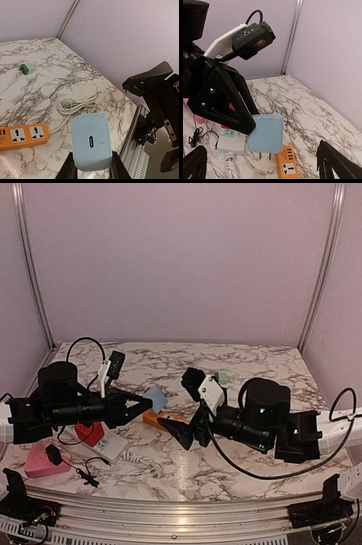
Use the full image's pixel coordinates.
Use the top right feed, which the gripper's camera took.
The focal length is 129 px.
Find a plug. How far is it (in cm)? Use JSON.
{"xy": [266, 134], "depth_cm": 13.5}
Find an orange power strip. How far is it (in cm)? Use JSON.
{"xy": [287, 164], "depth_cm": 30.8}
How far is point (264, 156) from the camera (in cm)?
35.5
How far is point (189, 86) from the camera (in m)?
0.137
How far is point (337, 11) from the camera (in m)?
0.513
